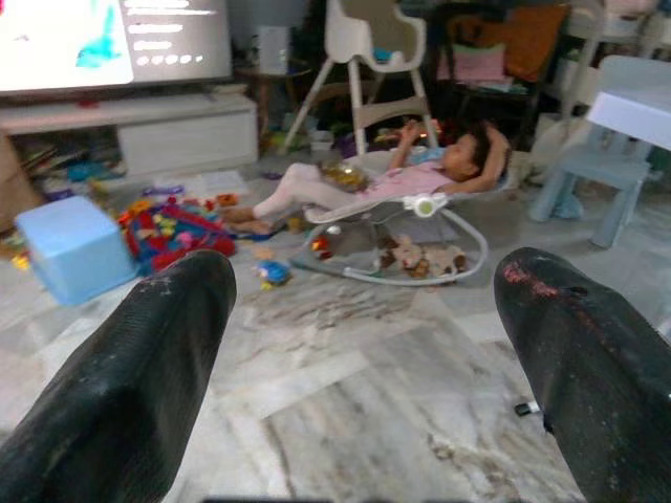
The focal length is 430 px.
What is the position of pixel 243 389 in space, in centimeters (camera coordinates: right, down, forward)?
(-22.9, 33.5, 103.7)

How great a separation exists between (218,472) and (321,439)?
0.739 feet

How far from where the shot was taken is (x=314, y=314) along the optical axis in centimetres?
125.8

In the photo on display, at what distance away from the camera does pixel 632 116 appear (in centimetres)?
65.1

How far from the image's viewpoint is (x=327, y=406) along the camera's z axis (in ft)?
3.334

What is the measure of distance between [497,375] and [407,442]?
333mm

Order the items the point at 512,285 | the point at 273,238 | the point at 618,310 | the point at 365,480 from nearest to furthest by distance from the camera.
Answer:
1. the point at 618,310
2. the point at 512,285
3. the point at 365,480
4. the point at 273,238

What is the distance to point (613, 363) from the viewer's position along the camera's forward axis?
6.3 cm

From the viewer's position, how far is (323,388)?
1.055 meters

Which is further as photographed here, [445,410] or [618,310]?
[445,410]

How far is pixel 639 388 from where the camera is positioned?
0.060 m

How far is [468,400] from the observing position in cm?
105.6

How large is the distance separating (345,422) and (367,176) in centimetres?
82.1

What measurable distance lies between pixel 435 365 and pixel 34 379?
99.9 centimetres

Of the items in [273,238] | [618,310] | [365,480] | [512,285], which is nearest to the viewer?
[618,310]

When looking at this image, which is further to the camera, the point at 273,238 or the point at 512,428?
the point at 273,238

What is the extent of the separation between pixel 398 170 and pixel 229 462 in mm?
1039

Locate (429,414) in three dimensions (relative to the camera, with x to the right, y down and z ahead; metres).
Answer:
(0.221, 0.390, 1.018)

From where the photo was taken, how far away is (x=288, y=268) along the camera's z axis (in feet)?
4.658

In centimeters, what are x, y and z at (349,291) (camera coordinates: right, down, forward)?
(3.9, 12.5, 135.0)

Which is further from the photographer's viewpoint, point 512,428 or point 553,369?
point 512,428

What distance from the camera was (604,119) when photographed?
0.684 metres

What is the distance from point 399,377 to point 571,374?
107.8 centimetres
